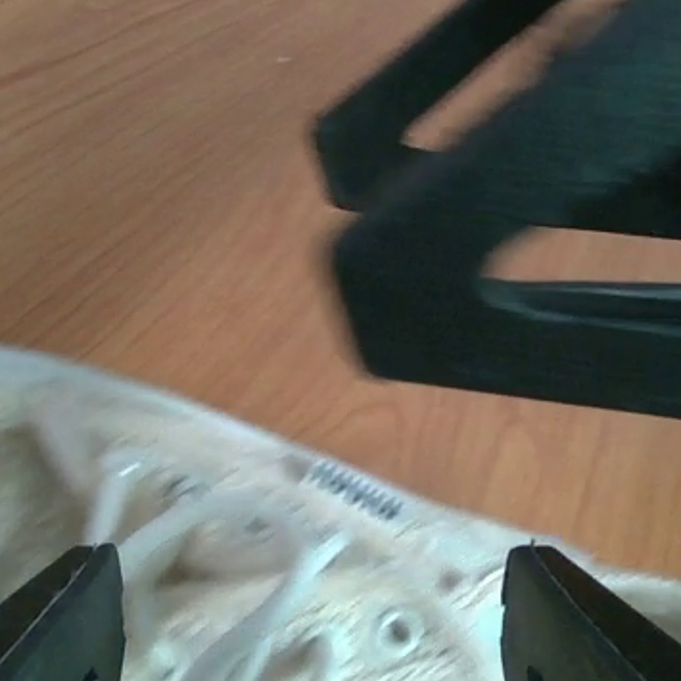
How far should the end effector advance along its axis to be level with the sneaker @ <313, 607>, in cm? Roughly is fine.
4 centimeters forward.
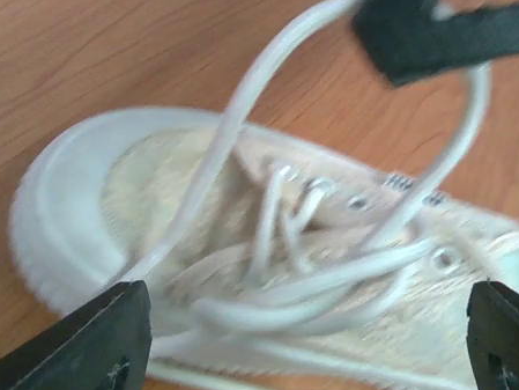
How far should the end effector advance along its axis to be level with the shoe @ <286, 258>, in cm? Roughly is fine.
5 centimeters forward.
